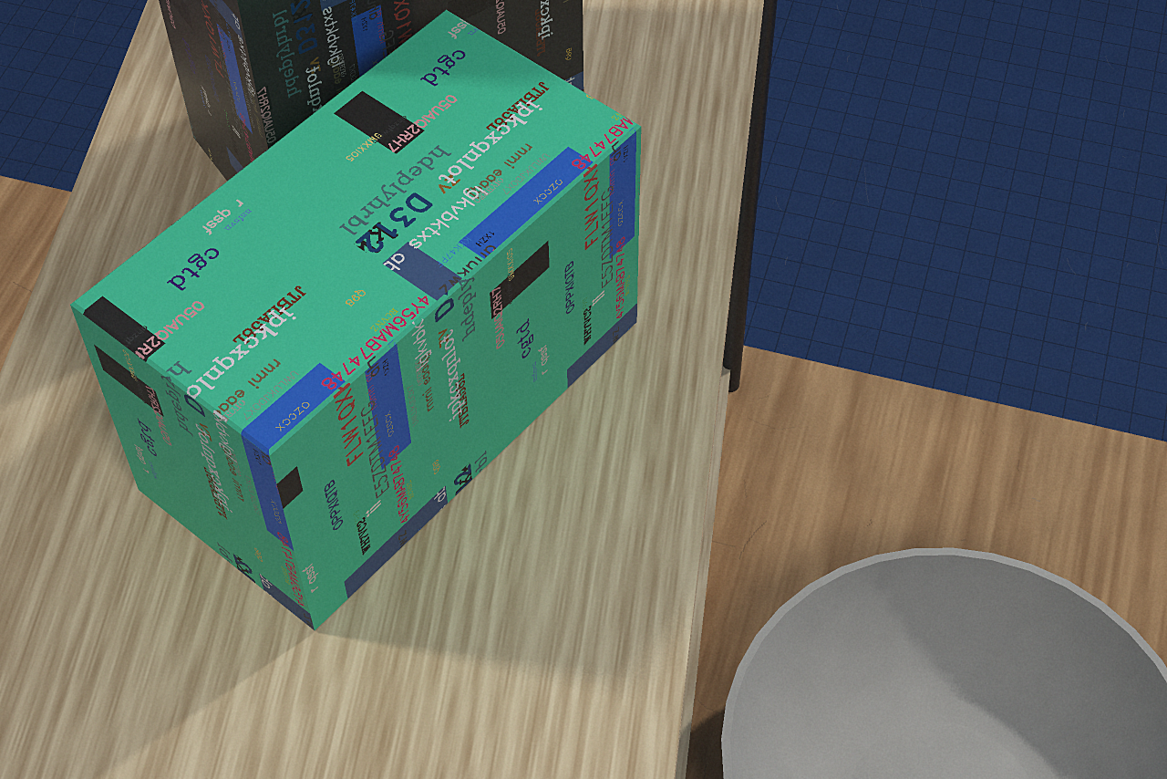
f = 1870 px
[INFO] closer to camera (the box seen at (371,310) vs pixel (786,695)): the box seen at (371,310)
[INFO] nearer of pixel (596,244) and pixel (111,61): pixel (596,244)
[INFO] Euclidean the box seen at (371,310)–pixel (766,160): 1573 mm
[INFO] lens-to-pixel (766,160) distance: 1946 mm
